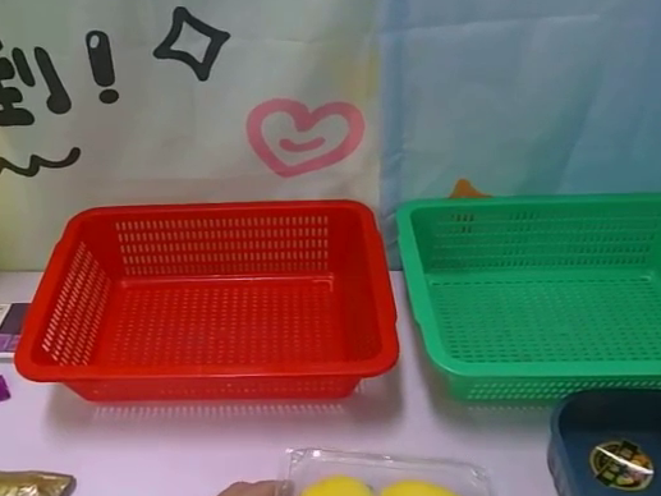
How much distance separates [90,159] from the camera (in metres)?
0.652

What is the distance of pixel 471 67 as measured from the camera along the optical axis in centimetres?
60.3

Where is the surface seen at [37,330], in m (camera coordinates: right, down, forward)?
(-0.276, 0.086, 0.566)

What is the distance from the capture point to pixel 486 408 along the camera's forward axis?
64.2cm

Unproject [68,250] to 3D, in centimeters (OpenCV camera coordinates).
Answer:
(-27.9, 0.2, 64.5)

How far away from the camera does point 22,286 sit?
740 mm

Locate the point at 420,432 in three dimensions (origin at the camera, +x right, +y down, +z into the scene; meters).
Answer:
(0.086, 0.199, 0.618)

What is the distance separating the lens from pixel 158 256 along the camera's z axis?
739 millimetres

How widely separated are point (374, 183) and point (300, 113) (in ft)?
0.401

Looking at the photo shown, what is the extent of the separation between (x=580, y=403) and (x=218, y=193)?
44.9 centimetres

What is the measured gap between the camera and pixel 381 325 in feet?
1.896

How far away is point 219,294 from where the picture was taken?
74.5 centimetres

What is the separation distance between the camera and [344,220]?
2.361 feet

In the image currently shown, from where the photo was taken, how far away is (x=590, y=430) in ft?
2.004
